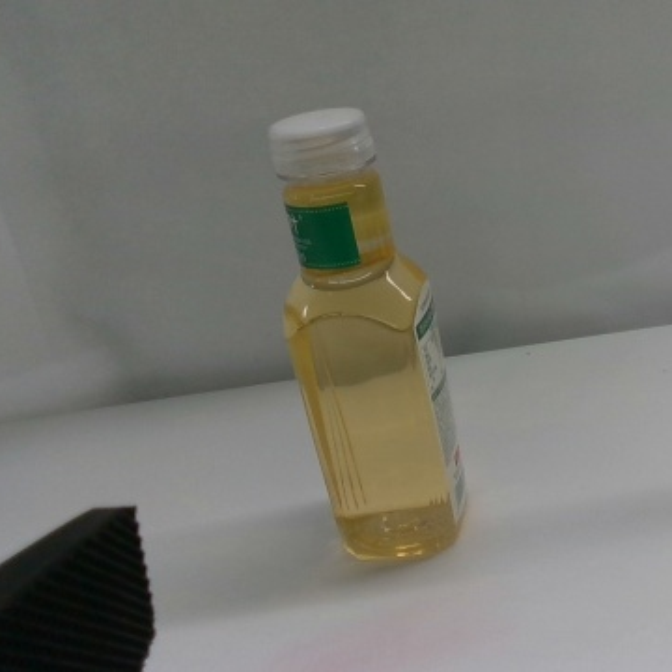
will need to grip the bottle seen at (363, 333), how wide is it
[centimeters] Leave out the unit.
6
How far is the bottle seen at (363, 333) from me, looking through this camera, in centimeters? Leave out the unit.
33
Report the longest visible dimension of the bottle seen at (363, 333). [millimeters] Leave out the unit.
204
